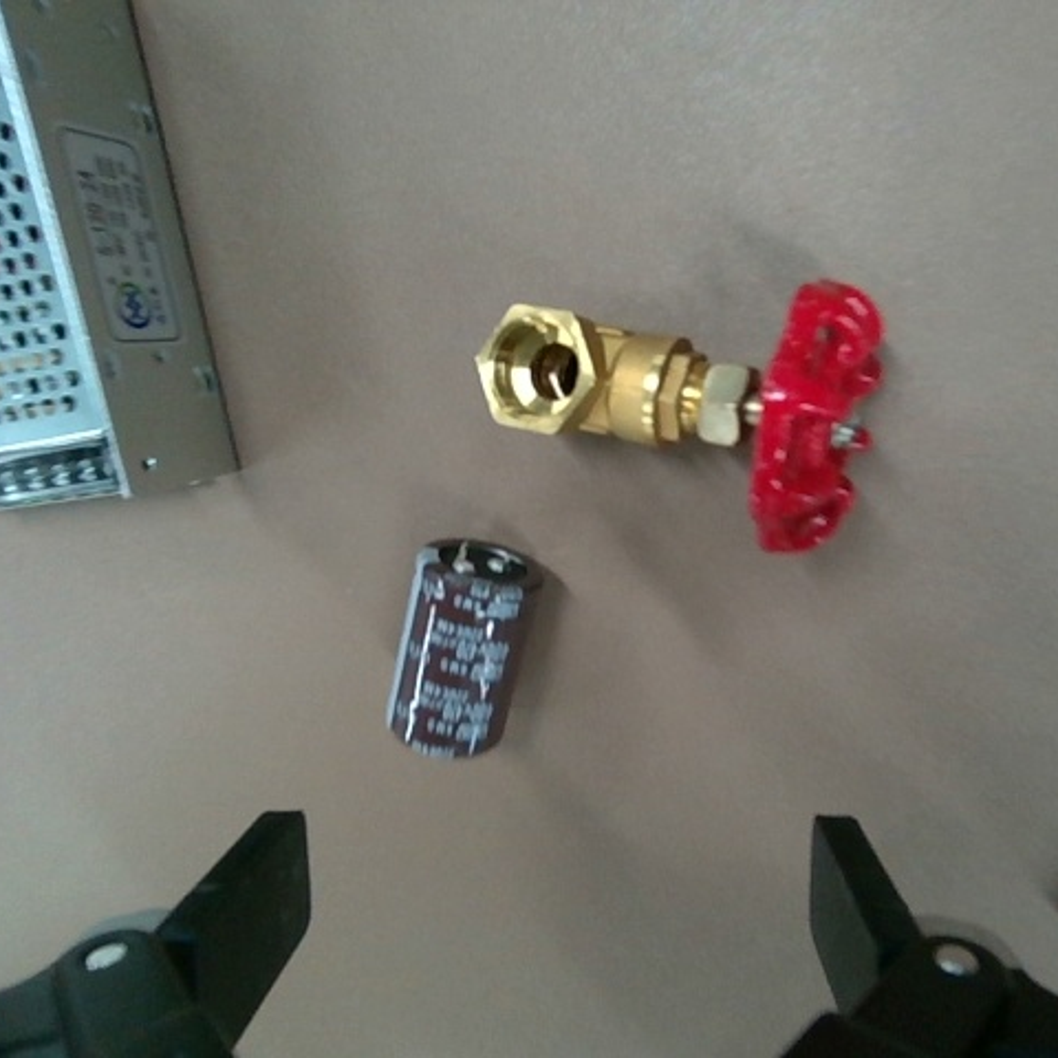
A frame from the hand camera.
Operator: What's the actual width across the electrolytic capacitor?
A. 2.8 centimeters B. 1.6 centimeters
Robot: A
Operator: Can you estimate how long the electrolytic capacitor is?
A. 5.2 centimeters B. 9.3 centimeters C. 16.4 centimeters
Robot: A
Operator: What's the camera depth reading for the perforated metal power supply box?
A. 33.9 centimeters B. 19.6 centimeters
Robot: B
